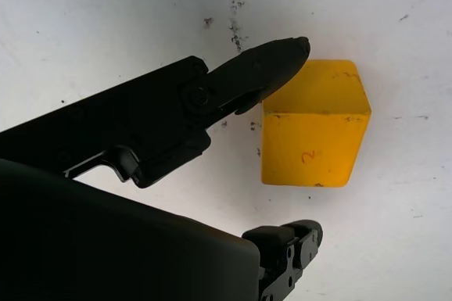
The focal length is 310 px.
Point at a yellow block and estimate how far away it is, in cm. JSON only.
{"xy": [314, 123], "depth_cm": 13.6}
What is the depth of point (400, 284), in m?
0.364
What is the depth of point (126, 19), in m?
0.157
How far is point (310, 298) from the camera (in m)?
0.411
